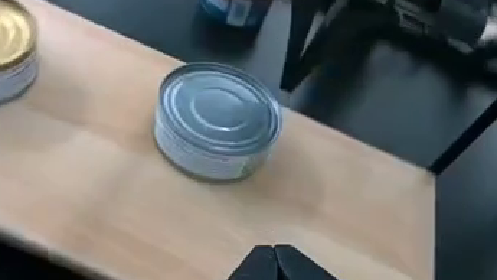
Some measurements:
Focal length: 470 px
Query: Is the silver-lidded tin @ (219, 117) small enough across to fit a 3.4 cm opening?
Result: Nope
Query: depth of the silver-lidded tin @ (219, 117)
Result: 31.7 cm
